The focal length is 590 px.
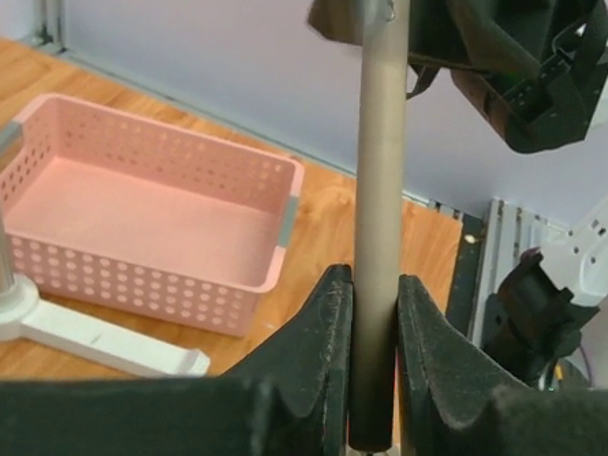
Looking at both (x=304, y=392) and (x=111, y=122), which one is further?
(x=111, y=122)

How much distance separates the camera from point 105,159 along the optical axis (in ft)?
2.359

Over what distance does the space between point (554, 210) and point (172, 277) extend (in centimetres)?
59.1

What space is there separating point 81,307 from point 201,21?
1.558 feet

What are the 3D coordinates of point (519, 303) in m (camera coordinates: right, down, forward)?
(0.209, 0.074, 0.551)

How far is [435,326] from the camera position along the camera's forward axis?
0.103 m

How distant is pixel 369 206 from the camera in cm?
12.8

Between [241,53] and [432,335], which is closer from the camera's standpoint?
[432,335]

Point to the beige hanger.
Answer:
(385,148)

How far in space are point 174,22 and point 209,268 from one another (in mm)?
427

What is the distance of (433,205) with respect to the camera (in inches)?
35.10

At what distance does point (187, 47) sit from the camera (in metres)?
0.905

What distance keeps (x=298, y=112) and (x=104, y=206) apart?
0.343 metres

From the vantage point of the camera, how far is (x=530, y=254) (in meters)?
0.575

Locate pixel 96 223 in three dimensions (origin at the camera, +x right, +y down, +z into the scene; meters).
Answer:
(-0.218, -0.006, 0.663)

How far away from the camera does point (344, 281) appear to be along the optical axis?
0.132 meters

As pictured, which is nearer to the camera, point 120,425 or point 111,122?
point 120,425

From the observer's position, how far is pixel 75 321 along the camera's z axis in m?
0.552
